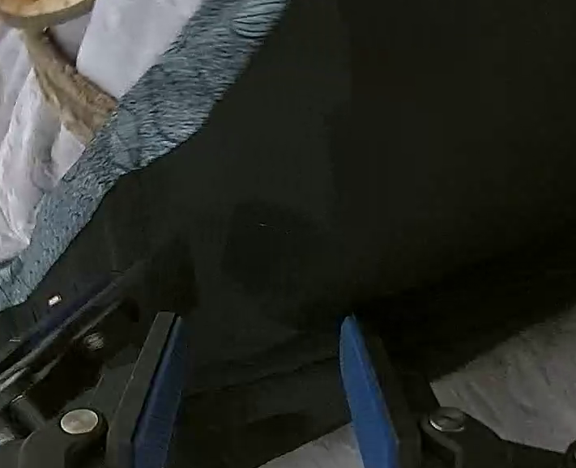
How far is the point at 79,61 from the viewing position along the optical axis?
29.2 centimetres

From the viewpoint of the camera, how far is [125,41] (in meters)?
0.258

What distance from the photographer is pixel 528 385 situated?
0.129 m

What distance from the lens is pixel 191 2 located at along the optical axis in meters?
0.220

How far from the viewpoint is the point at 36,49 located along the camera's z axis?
0.298m

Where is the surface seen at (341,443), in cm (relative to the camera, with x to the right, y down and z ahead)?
(2.2, 8.4, 18.6)

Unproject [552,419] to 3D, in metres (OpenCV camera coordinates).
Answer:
(0.077, 0.055, 0.123)

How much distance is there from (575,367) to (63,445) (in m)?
0.126

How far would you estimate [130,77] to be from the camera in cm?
26.5

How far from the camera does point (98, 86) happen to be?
0.289m

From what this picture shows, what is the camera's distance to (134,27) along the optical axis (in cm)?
25.0

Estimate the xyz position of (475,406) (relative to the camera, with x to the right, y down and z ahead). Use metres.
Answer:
(0.059, 0.054, 0.142)

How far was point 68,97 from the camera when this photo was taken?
29.7 centimetres
